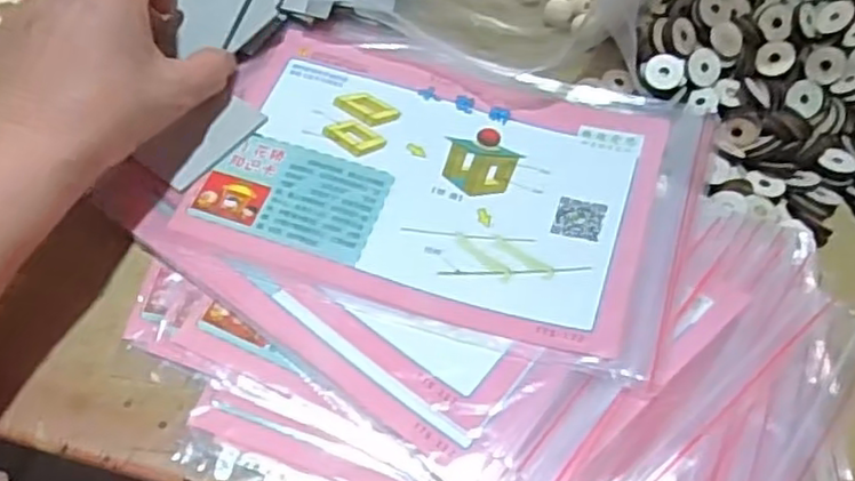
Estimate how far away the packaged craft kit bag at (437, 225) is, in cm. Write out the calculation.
Edge pixels: (181, 193), (661, 333)
True size ≈ 24.7 cm
Size in pixels = √((661 − 181)² + (333 − 193)²) = 500 px
Focal length ≈ 770 px
Depth = focal length × true size ÷ size in pixels = 770 × 24.7 ÷ 500 = 38.0 cm
